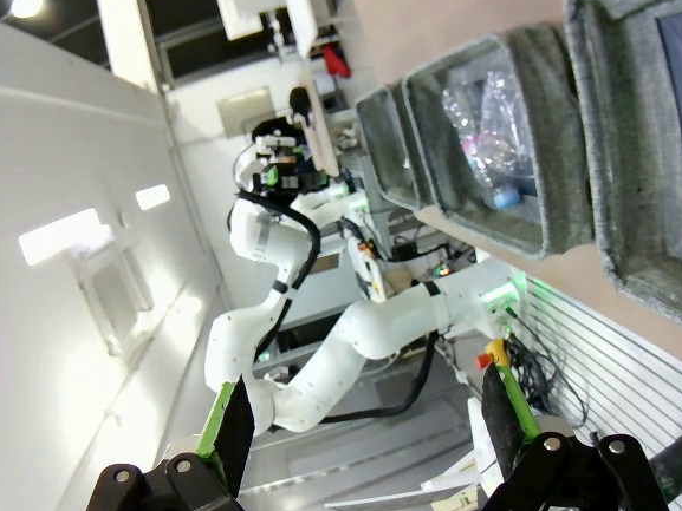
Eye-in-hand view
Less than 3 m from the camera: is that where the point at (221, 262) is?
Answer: no
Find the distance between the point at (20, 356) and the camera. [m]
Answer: 1.648
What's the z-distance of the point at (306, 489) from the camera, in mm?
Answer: 3462
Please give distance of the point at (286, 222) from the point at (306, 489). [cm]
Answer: 328.1
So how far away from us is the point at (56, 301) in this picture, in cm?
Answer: 212.9
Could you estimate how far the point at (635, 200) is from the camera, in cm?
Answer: 27.7
